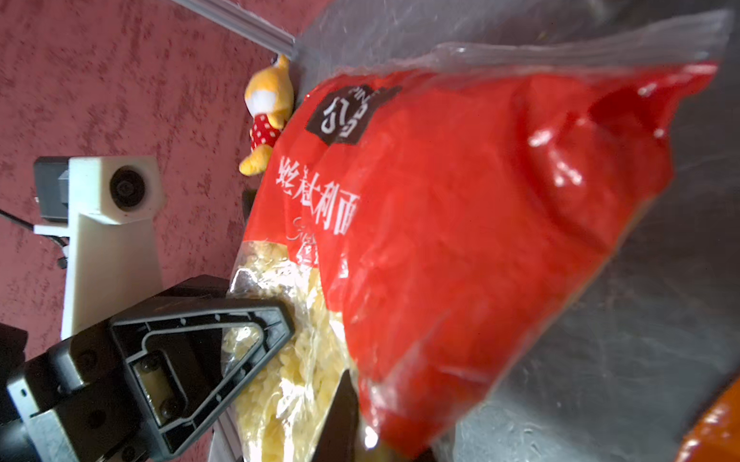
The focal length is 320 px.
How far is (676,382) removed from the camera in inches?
5.94

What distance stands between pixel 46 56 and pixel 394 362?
75.0 cm

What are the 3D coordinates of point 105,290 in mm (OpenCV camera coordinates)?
(-131, 27, 161)

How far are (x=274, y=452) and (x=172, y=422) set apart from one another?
52 mm

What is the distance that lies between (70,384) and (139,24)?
68.7cm

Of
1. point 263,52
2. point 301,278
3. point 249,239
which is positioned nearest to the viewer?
point 301,278

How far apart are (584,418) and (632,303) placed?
0.06 metres

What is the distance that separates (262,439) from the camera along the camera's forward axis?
5.42 inches

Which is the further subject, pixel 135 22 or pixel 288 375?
pixel 135 22

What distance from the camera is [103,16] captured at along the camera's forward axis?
544mm

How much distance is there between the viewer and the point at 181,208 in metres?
0.63

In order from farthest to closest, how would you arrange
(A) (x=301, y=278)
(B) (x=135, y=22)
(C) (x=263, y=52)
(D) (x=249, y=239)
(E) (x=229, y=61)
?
(C) (x=263, y=52) → (E) (x=229, y=61) → (B) (x=135, y=22) → (D) (x=249, y=239) → (A) (x=301, y=278)

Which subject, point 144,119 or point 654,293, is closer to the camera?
point 654,293

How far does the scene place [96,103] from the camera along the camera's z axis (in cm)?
54.6

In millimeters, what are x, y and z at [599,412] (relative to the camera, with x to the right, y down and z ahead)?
(116, 85, 172)

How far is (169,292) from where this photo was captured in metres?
0.18

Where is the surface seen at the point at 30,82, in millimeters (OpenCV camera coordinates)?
(-546, -225, 496)

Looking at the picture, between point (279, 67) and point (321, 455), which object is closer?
point (321, 455)

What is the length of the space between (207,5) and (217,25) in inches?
1.66

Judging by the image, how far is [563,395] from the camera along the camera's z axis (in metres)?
0.19

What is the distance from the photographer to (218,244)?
0.68m

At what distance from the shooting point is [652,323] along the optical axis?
159 millimetres

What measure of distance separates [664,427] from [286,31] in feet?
2.71
